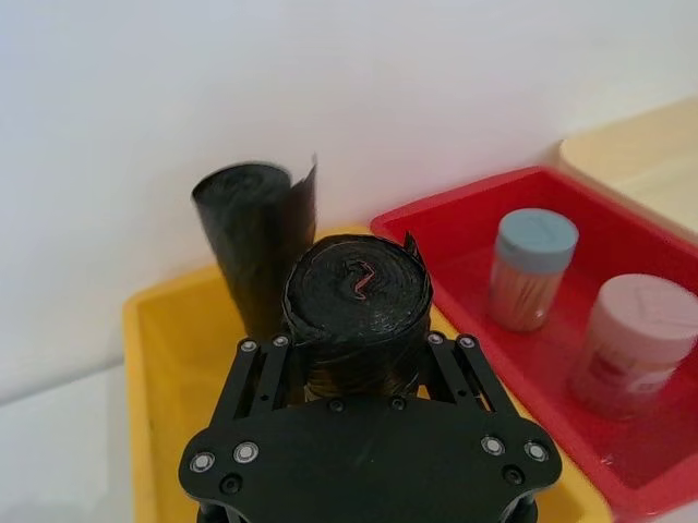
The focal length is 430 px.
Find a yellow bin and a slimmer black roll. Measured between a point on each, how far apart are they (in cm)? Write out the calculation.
Yellow bin: at (182, 326), depth: about 29.6 cm
Slimmer black roll: at (357, 299), depth: about 14.1 cm
Offset in the image plane: about 12.3 cm
Depth offset = 29.6 - 14.1 = 15.5 cm
Total distance = sqrt(offset in the image plane^2 + depth offset^2) = sqrt(12.3^2 + 15.5^2) = 19.8 cm
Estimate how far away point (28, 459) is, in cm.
25.8
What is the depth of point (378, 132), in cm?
32.7
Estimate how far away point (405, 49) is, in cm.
29.9
